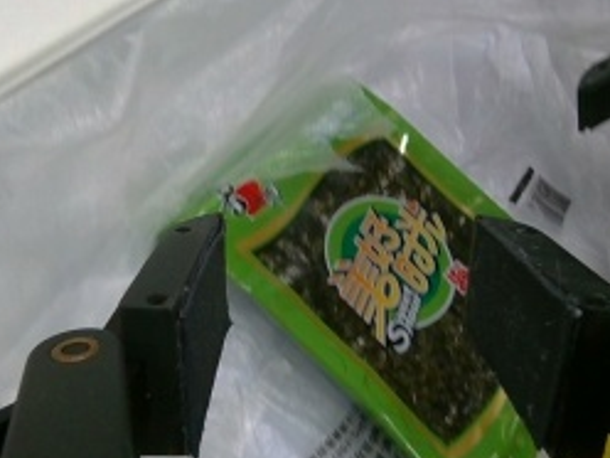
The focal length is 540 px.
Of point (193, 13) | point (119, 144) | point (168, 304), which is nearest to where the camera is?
point (168, 304)

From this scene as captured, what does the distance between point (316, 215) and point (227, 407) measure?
0.230ft

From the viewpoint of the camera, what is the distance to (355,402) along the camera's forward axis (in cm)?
16.2

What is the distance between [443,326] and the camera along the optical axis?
7.13 inches

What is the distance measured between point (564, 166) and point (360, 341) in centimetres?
16.5

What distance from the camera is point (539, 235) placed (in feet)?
0.32

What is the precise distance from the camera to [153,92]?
0.22m

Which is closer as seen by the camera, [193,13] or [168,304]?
[168,304]

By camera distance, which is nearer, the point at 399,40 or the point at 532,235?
the point at 532,235

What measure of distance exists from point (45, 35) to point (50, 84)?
0.093 ft

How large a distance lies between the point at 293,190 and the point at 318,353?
2.28 inches

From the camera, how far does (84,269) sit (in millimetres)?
178

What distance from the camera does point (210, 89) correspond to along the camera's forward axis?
23.2 cm

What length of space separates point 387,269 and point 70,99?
0.455 ft

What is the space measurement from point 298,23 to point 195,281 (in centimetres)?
21.7

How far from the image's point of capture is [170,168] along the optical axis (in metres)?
0.21

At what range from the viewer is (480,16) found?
31.7 centimetres

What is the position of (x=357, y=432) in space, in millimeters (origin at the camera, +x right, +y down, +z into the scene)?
(17, 67, 175)

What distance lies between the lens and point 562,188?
0.26m

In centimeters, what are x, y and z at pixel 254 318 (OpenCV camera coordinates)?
(-1.8, 3.1, 18.5)

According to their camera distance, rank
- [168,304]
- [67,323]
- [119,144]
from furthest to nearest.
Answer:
[119,144]
[67,323]
[168,304]

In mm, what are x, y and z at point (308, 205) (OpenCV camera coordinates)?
(1, -8, 187)
